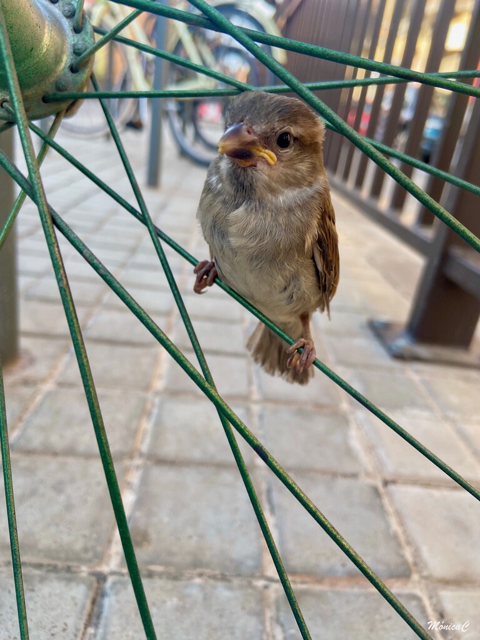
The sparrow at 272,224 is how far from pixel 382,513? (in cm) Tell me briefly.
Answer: ~17.3 cm
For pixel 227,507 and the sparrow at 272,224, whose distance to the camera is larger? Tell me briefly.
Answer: Pixel 227,507 is further away.
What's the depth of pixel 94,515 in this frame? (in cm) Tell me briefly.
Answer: Depth: 31.9 cm.
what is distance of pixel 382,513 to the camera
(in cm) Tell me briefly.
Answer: I'd say 34.4 cm.
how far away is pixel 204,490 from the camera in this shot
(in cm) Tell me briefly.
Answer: Its depth is about 34.5 cm.
